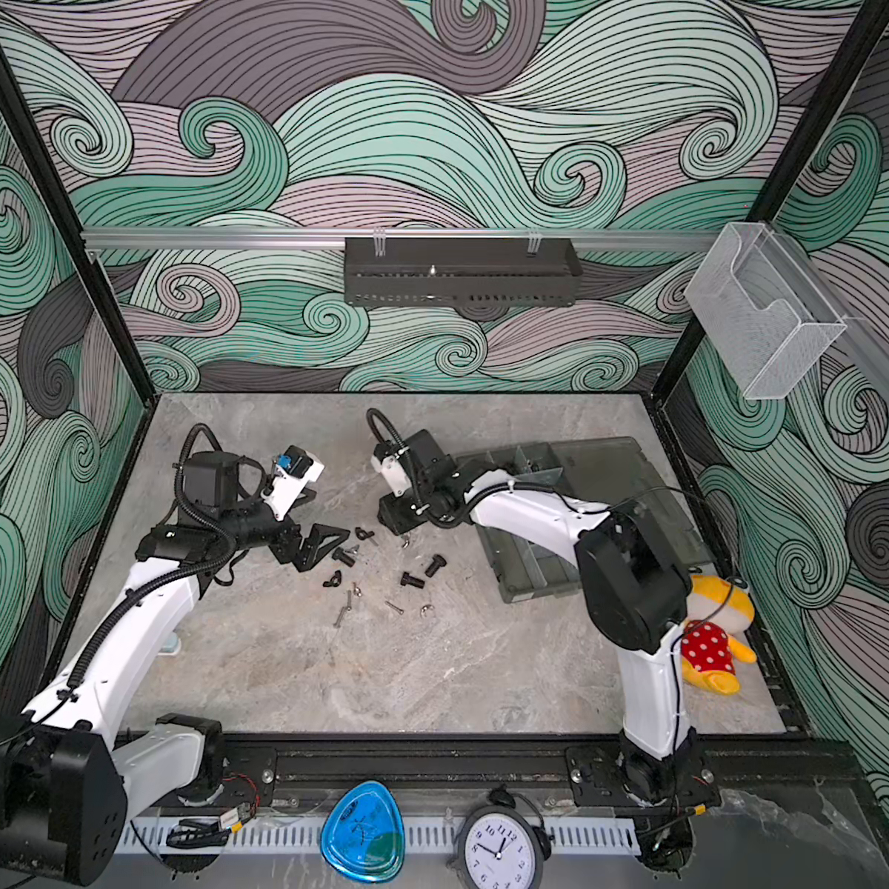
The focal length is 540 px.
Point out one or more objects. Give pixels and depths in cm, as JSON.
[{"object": "pale green small object", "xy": [170, 647], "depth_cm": 84.1}, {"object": "silver long screw", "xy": [350, 593], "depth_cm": 92.9}, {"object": "white slotted cable duct", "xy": [436, 837], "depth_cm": 71.0}, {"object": "small analog alarm clock", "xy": [506, 843], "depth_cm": 68.1}, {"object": "black base rail", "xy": [750, 773], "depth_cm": 76.8}]
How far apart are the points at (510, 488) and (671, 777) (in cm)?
38.9
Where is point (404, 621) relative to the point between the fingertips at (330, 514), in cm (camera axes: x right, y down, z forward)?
11.3, 19.5, 11.1
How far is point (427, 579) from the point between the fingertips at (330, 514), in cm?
25.8
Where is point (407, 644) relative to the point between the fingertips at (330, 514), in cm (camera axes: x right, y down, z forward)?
11.6, 22.3, 8.5
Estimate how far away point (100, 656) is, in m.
0.46
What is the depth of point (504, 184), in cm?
91.6
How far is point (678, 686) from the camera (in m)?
0.59
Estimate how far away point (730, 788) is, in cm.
74.2
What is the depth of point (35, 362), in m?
0.88
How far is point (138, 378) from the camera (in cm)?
120.1
